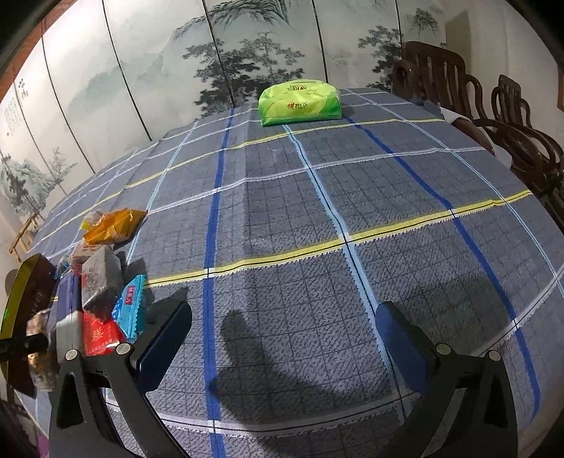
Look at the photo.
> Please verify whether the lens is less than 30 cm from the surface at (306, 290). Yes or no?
yes
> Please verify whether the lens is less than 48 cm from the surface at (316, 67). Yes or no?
no
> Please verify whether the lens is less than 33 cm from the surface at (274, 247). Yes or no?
yes
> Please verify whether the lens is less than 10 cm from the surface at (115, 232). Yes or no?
no
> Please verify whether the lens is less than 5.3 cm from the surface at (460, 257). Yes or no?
no
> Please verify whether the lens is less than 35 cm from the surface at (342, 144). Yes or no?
yes
